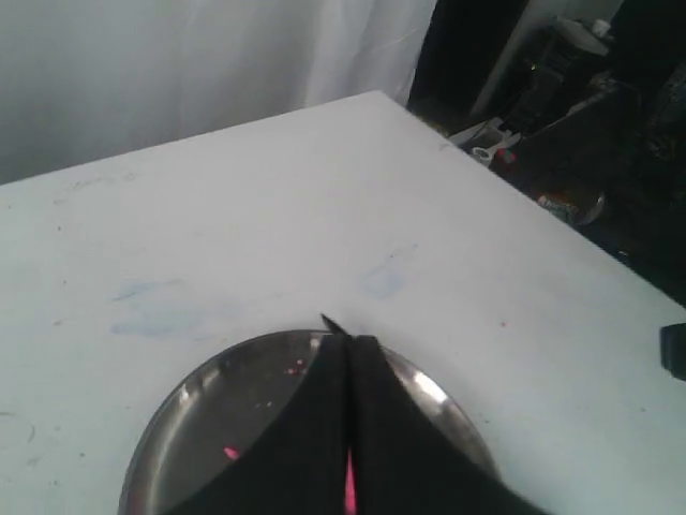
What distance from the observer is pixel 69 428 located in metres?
0.345

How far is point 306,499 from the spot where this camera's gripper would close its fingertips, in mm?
59

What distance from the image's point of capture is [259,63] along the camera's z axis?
69.8 cm

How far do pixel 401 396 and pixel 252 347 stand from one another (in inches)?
13.56

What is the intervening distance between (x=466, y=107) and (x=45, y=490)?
89.84 inches

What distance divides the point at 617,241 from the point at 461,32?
3.442ft

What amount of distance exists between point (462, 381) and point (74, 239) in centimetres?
35.7

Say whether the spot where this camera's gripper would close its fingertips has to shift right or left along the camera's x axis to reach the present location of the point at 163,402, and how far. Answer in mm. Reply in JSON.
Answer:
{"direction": "left", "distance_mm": 124}

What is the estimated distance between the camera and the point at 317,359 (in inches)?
4.01

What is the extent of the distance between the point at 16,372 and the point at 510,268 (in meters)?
0.478

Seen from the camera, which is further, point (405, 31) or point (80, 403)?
point (405, 31)

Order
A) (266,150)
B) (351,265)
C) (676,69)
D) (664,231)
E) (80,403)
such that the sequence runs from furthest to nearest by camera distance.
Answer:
(676,69)
(664,231)
(266,150)
(351,265)
(80,403)

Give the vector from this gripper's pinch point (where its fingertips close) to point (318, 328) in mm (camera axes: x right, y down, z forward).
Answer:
(-22, 51, 339)

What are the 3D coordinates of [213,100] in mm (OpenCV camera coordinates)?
(-165, -172, 683)

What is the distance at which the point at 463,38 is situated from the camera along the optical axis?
2207mm

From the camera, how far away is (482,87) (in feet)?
7.392

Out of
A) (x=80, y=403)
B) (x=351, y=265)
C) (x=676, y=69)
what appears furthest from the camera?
(x=676, y=69)

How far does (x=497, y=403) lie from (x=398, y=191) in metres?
0.287

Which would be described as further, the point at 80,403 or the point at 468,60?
the point at 468,60

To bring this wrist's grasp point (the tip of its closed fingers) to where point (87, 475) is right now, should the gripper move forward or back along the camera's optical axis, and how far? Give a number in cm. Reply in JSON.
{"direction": "forward", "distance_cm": 20.9}

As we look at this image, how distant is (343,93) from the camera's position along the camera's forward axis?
83.9cm

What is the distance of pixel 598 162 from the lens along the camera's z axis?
2.563 m

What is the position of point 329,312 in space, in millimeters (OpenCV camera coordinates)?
(-11, 71, 476)

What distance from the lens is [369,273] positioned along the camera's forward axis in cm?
52.8

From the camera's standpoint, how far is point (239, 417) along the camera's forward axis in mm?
377

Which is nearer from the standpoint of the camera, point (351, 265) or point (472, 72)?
point (351, 265)

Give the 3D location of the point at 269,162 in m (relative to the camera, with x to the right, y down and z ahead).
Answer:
(-0.085, -0.084, 0.623)
